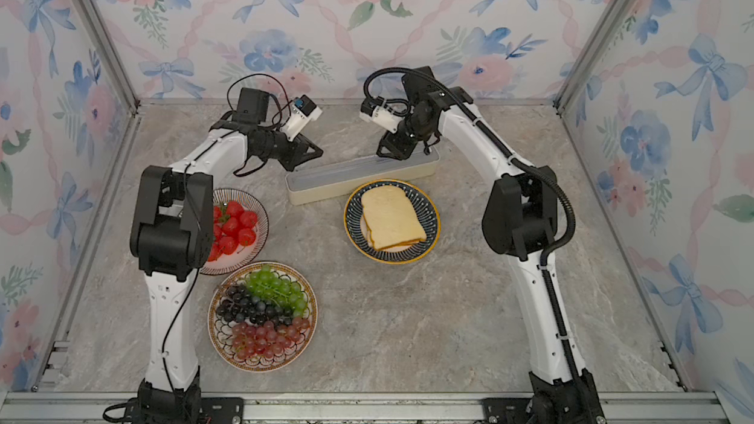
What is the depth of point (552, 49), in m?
1.14
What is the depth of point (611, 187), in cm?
107.5
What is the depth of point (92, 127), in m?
1.09
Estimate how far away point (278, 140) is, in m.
0.90
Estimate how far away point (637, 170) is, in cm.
98.8
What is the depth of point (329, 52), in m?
1.15
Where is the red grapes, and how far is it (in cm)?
(267, 340), 80.6 cm
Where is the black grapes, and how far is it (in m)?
(237, 305), 0.849 m
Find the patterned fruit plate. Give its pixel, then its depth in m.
(220, 334), 0.832 m
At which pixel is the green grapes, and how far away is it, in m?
(266, 284), 0.880 m
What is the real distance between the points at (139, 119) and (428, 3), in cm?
80.5
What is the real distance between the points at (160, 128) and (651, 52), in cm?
115.4
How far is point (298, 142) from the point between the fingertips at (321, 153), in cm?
11.2
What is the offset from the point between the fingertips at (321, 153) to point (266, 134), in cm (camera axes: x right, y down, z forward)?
-10.7, -3.9, -10.4
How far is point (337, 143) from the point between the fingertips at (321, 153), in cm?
16.3
